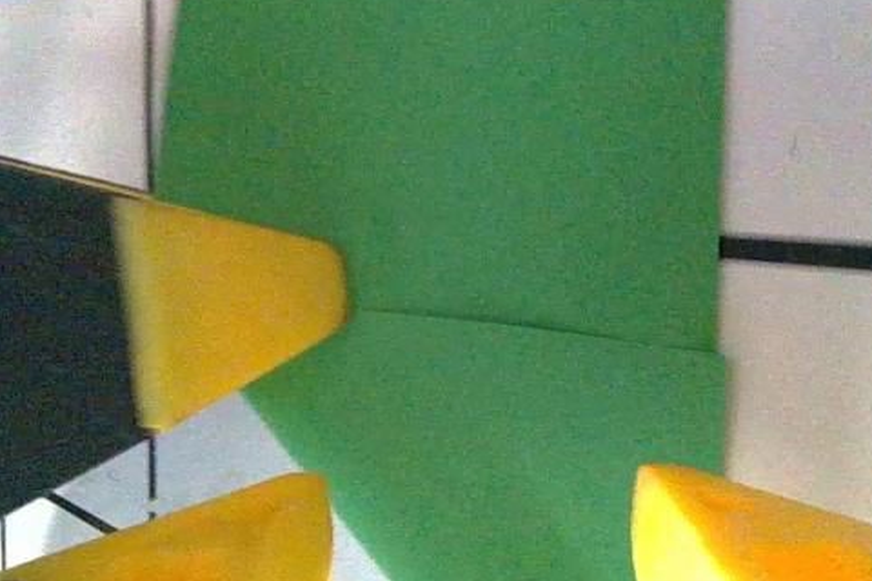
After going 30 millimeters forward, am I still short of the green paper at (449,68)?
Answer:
Yes.
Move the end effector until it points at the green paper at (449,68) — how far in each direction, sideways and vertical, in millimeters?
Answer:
Left 5 millimeters / up 42 millimeters.
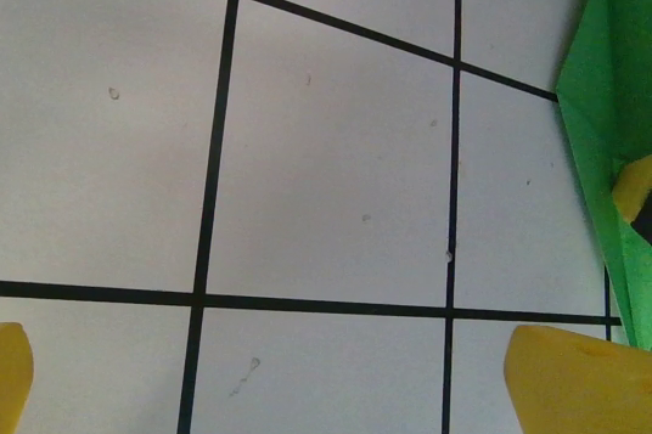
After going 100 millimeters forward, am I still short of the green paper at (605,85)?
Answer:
Yes.
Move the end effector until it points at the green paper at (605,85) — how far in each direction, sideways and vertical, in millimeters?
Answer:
Right 172 millimeters / up 5 millimeters.
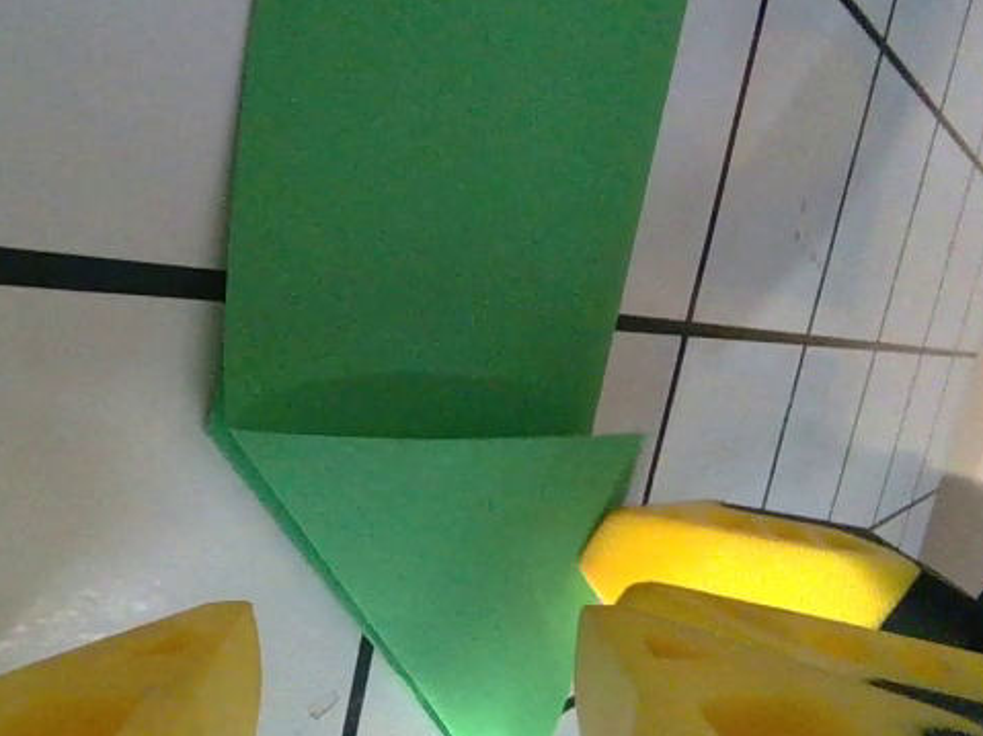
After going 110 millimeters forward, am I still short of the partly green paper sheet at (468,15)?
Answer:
No.
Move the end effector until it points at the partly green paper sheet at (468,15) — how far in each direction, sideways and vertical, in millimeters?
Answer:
Right 8 millimeters / up 63 millimeters.
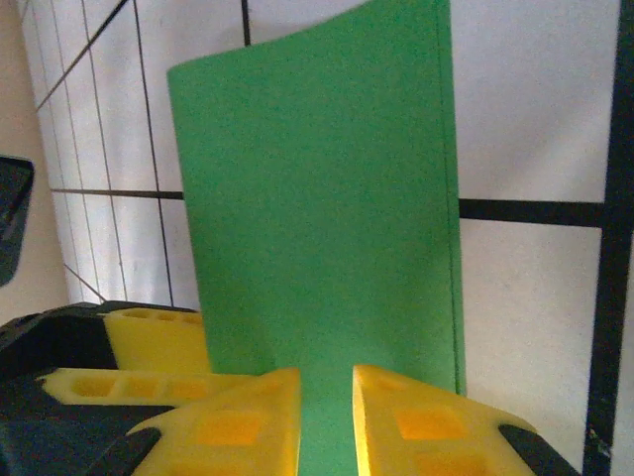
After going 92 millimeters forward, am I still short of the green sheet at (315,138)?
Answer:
No.
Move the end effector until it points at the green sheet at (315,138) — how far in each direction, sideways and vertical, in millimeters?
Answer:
Left 3 millimeters / up 51 millimeters.
